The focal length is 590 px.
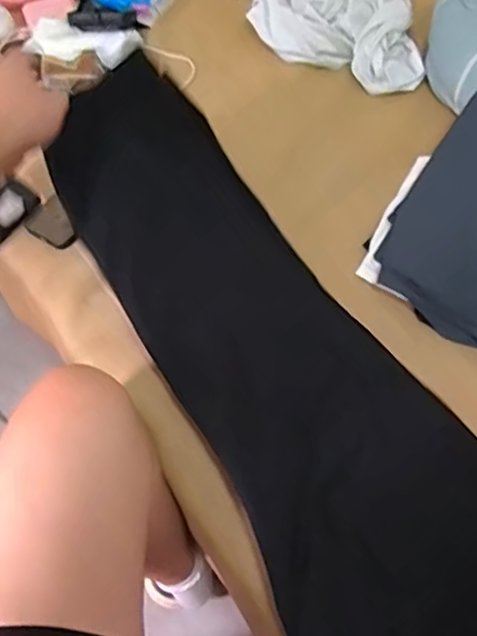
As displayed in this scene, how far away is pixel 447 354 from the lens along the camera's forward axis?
74.0cm

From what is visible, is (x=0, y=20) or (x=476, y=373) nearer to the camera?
(x=476, y=373)

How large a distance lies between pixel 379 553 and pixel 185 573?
362 mm

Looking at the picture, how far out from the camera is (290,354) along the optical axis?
2.155ft

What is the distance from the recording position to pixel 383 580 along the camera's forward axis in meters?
0.58

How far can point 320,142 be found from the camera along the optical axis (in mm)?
931

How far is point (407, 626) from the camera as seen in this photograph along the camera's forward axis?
0.56m

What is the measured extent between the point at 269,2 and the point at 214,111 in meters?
0.23

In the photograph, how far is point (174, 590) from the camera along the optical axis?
33.13 inches

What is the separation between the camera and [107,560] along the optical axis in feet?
1.73

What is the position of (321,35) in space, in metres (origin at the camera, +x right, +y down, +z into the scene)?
(0.131, -0.441, 0.992)

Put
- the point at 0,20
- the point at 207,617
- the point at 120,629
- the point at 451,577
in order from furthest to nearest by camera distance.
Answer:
1. the point at 0,20
2. the point at 207,617
3. the point at 451,577
4. the point at 120,629

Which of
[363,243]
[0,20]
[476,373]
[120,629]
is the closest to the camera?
[120,629]

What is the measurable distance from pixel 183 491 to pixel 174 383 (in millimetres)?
123

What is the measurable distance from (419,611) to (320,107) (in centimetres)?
74.6

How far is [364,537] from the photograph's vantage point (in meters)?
0.60

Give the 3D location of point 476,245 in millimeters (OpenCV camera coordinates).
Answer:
(295, -87, 744)

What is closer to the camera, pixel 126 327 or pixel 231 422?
pixel 231 422

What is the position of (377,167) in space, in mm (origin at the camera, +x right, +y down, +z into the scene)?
(204, -218, 899)

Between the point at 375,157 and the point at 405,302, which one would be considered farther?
the point at 375,157

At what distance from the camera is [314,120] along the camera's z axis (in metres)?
0.96

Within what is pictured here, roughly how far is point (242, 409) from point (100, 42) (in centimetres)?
71.0

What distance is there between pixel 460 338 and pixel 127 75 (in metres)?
0.52
